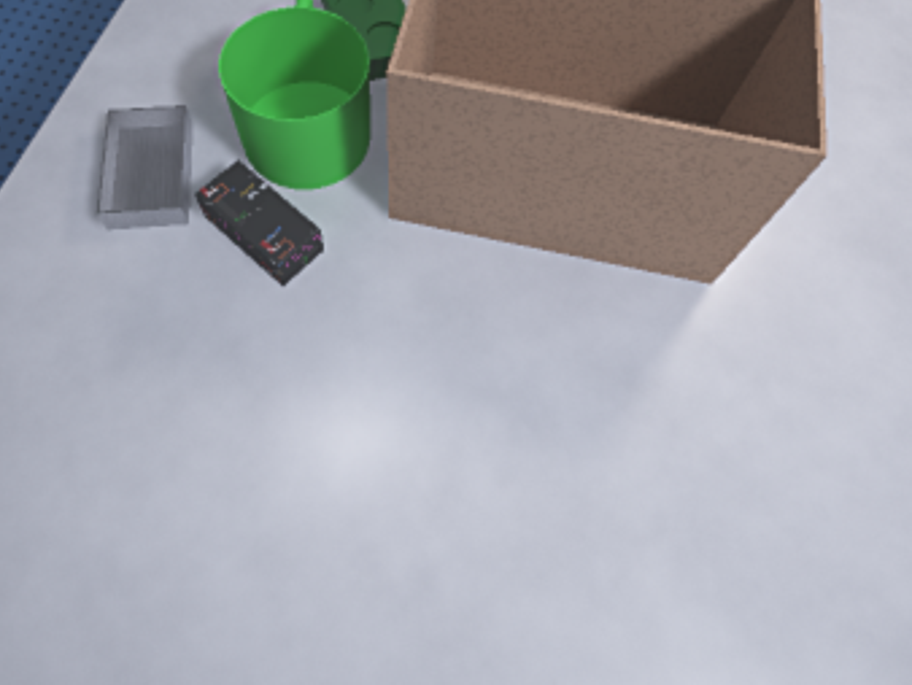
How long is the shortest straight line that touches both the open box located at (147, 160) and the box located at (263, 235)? 0.4 in
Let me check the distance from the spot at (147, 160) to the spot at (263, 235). 4.7 in
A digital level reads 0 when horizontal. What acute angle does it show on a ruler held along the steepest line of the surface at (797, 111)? 90°
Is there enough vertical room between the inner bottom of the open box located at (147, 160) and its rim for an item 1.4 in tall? No
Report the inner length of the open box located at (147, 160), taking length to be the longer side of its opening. 3.1 in
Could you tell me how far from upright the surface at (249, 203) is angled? 90°
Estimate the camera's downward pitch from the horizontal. 68°
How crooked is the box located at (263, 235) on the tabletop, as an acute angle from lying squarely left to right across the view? 41°
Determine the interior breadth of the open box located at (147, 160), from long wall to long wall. 1.9 in
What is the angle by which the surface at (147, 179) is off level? 0°
